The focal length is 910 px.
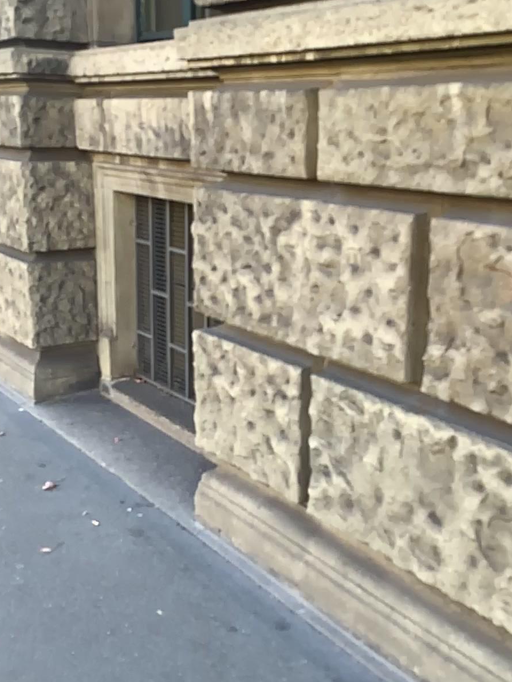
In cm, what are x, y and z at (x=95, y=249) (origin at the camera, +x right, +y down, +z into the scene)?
(-84, -48, 477)

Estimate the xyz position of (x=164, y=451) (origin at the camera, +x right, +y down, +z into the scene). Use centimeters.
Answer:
(-40, 49, 403)

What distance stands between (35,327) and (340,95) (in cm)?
272

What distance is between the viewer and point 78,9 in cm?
444

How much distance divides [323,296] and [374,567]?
2.60 feet

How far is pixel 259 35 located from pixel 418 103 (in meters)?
0.69

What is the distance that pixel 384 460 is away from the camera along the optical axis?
8.05ft

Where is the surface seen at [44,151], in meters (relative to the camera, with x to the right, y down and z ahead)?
(-1.05, -0.94, 4.52)

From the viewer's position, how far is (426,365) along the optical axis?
229cm

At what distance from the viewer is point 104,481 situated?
377 centimetres

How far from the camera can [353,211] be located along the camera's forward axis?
2446 mm

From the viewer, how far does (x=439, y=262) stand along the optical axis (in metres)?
2.19

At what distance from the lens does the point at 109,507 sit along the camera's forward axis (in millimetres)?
3531

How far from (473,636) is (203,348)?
1.36 m

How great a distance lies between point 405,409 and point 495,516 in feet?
1.21

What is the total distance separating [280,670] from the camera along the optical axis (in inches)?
99.2

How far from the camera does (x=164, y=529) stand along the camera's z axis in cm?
336

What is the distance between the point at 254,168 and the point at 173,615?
1391 mm
